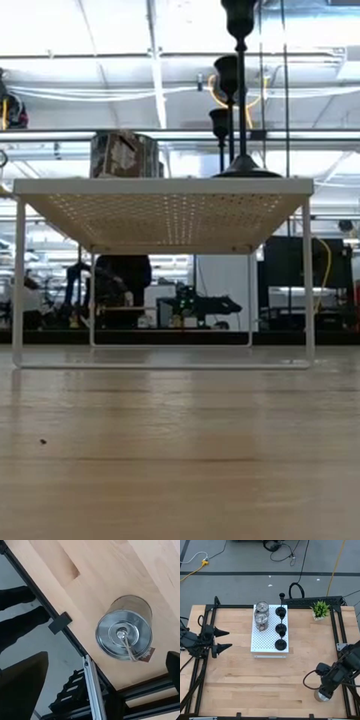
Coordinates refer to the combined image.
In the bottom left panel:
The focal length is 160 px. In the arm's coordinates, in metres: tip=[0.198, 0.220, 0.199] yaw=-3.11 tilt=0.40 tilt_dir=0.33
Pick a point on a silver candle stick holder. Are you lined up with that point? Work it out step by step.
Silver candle stick holder: pixel (124, 634)
Spot straight below the gripper: (141, 591)
Error right in the image ≈ -0.006 m
Error up in the image ≈ -0.035 m
Image right, in the arm's axes = (cos(yaw), sin(yaw)) = (cos(-3.11), sin(-3.11)) = (-1.000, -0.032)
Image up, in the arm's axes = (-sin(yaw), cos(yaw)) = (0.032, -1.000)
Move = error right * image right + error up * image up = -0.006 * (-1.000, -0.032) + (-0.035) * (0.032, -1.000) = (0.005, 0.035) m
Target = tip + move = (0.198, 0.220) + (0.005, 0.035) = (0.203, 0.255) m
Length of the move = sqrt(0.005^2 + 0.035^2) = 0.035 m
Lined up (within 0.02 m)? 0.035 >= 0.02, so no
